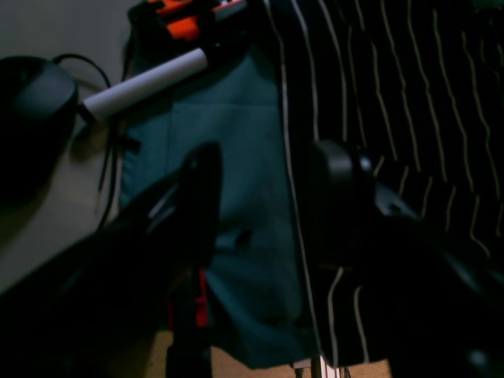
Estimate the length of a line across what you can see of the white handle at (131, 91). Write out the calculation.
True size ~ 9.7 cm
Opposite edges: (89, 111), (206, 57)
Apparent size = sqrt((206 - 89)**2 + (111 - 57)**2) = 129 px
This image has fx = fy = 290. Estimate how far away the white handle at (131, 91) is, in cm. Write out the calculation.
Distance from the camera = focal length * true size / apparent size = 290 * 9.7 / 129 = 21.8 cm
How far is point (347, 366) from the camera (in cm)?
22.5
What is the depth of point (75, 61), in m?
0.23
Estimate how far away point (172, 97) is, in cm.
24.0
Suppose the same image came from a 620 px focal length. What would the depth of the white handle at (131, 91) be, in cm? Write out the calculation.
Distance from the camera = focal length * true size / apparent size = 620 * 9.7 / 129 = 46.6 cm
